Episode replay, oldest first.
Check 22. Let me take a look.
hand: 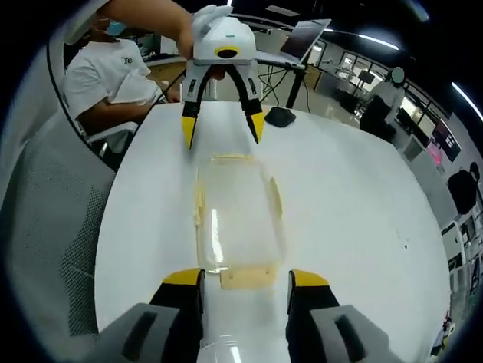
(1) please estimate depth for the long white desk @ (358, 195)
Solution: 28 cm
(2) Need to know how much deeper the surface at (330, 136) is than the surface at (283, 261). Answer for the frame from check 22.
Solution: 24 cm
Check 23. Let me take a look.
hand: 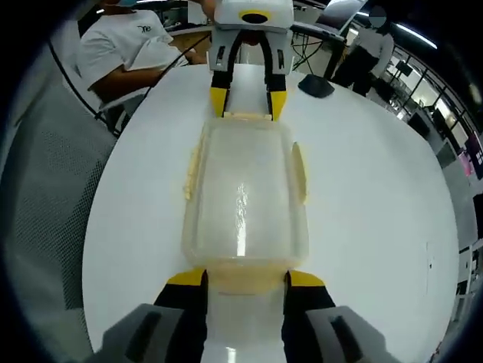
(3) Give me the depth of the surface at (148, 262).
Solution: 12 cm
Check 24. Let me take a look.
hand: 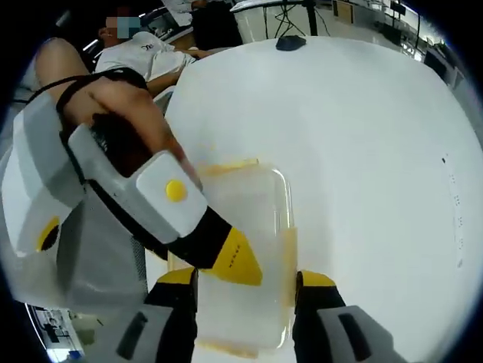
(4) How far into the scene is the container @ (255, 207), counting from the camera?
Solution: 20 cm
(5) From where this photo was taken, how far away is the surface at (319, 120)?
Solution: 22 cm
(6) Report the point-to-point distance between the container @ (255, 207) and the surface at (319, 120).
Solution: 17 cm
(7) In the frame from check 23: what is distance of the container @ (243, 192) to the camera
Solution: 15 cm
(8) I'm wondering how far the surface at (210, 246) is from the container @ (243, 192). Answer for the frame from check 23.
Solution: 6 cm
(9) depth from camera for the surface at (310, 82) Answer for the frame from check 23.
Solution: 27 cm
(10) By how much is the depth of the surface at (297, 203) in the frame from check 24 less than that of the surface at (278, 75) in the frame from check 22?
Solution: 241 cm
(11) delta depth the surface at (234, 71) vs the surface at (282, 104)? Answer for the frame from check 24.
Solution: 8 cm
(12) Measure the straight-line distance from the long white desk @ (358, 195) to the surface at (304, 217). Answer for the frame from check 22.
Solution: 16 cm
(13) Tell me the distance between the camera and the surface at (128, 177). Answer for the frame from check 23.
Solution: 16 cm
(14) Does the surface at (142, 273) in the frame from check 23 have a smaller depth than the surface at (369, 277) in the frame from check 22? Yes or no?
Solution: yes
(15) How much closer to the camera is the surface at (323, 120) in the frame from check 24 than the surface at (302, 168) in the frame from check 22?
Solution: 8 cm
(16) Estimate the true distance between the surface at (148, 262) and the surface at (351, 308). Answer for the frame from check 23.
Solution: 22 cm
